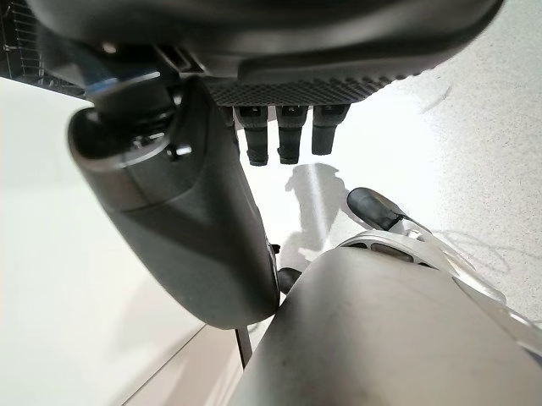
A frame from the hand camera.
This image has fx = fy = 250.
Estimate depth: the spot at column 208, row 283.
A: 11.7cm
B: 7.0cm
B
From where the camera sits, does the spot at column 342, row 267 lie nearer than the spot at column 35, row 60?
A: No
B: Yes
B
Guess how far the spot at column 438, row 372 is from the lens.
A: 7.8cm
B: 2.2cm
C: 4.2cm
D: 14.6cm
A
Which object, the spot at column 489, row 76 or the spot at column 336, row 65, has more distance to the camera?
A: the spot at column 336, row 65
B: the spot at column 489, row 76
B
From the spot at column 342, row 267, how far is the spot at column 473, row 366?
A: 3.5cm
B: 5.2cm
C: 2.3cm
B
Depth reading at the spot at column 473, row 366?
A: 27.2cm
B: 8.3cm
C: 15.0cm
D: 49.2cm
B
